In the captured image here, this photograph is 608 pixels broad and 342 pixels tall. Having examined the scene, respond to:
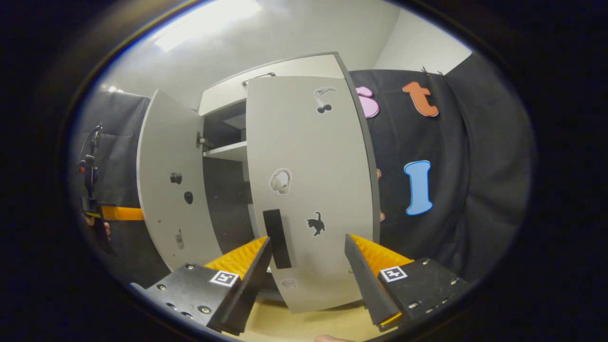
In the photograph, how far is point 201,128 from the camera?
40.2 cm

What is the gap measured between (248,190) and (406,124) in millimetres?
832

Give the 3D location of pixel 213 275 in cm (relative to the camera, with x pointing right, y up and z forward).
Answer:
(-5.6, -7.0, 6.0)

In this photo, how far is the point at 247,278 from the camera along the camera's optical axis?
72 mm

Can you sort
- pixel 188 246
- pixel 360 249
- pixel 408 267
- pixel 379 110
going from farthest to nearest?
pixel 379 110, pixel 188 246, pixel 360 249, pixel 408 267

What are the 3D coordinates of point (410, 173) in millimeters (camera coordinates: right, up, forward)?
(469, 7, 567)

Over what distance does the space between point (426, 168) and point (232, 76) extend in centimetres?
90.9

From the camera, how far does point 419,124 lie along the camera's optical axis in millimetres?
538

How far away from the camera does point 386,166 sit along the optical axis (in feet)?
1.999

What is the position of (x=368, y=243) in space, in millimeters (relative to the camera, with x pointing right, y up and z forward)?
(58, -71, 118)

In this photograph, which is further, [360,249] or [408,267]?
[360,249]

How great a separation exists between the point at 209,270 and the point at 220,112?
1.695ft

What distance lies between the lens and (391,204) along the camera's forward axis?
1.977 feet

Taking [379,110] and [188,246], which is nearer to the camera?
[188,246]

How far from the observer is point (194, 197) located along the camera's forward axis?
1.198ft

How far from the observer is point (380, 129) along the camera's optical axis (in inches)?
24.17

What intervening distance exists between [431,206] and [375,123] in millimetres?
531

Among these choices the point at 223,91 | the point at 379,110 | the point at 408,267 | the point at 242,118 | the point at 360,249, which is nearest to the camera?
the point at 408,267

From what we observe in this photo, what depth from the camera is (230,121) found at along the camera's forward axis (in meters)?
0.528

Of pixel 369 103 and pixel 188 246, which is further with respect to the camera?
pixel 369 103

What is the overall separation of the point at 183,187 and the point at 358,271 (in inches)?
17.83

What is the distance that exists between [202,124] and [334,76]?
0.449 metres

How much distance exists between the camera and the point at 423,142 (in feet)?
1.759
